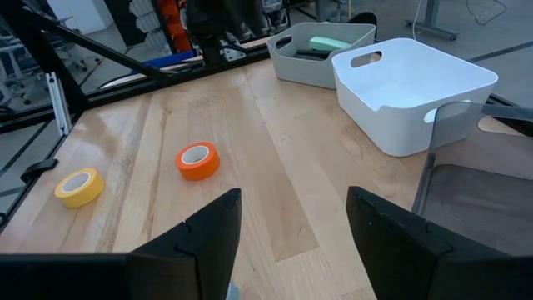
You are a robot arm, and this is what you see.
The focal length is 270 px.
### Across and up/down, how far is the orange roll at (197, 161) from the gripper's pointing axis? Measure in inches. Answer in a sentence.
It's 4.3 inches to the left and 3.7 inches down in the gripper's frame.

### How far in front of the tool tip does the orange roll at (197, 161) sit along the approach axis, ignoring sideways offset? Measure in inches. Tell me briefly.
Looks like 10.2 inches.

